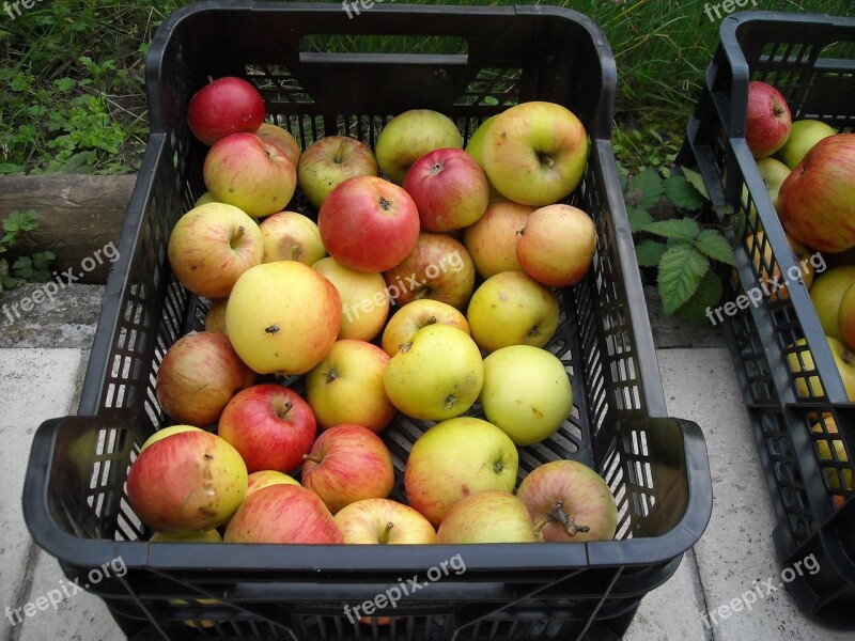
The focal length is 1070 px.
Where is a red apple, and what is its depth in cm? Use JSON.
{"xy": [369, 223], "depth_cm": 78.5}
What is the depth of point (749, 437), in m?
0.91
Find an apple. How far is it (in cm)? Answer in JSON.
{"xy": [186, 483], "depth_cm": 66.0}
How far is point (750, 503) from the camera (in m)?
0.87
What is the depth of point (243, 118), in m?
0.86
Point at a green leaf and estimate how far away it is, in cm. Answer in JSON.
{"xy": [680, 275], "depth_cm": 89.7}
